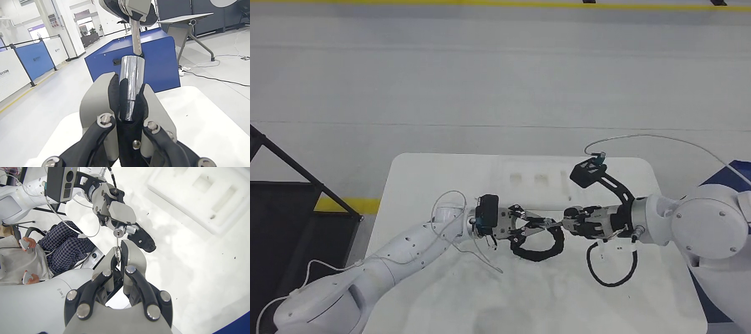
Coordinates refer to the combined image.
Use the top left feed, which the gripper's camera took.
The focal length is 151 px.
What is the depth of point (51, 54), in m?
5.35
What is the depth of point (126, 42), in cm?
101.2
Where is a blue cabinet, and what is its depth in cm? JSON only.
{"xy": [158, 67], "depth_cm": 66.3}
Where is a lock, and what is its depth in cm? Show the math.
Location: (132, 70)
Endpoints: (128, 120), (133, 55)
Size in the image = √((133 - 128)² + (120 - 55)²) = 65 px
Real size ≈ 5.1 cm
Depth = focal length · real size / size in the image = 151 · 5.1 / 65 = 11.8 cm
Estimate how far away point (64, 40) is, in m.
6.15
